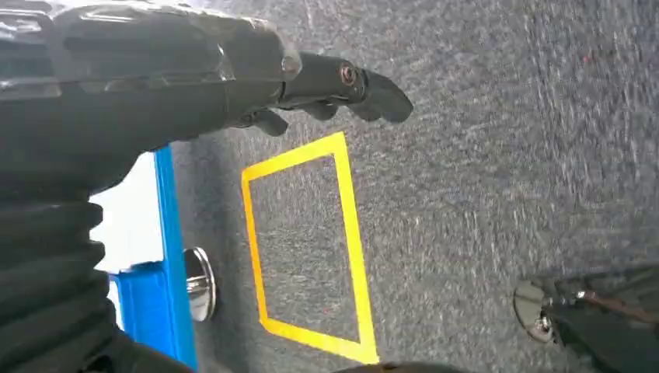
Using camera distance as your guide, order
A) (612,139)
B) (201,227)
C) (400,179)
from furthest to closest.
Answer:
(201,227) > (400,179) > (612,139)

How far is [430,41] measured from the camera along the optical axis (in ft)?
1.975

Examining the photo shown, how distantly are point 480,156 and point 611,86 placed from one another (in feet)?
0.607

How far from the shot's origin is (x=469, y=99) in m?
0.552

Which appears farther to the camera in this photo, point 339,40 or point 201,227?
point 201,227

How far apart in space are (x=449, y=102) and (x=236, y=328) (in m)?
0.942

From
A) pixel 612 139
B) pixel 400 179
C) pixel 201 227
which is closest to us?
pixel 612 139

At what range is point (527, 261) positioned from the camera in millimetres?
494

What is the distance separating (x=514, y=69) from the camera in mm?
506

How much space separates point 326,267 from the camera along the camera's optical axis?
2.594 ft

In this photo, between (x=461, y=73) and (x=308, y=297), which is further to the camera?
(x=308, y=297)

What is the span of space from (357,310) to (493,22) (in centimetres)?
60.0

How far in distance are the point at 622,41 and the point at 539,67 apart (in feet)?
0.301

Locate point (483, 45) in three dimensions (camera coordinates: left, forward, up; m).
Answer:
(-0.242, 0.537, 0.232)

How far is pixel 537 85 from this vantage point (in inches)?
19.02

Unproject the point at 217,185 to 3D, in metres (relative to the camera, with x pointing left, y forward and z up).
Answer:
(0.412, 1.165, 0.010)

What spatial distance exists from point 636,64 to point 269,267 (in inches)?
34.26

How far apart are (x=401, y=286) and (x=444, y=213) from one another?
0.172 m

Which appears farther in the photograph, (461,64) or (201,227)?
(201,227)

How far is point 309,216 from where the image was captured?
32.72 inches

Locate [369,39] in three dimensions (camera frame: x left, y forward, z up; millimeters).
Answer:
(-73, 700, 315)

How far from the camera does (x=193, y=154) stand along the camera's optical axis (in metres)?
1.294

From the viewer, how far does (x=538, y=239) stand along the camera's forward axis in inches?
19.01
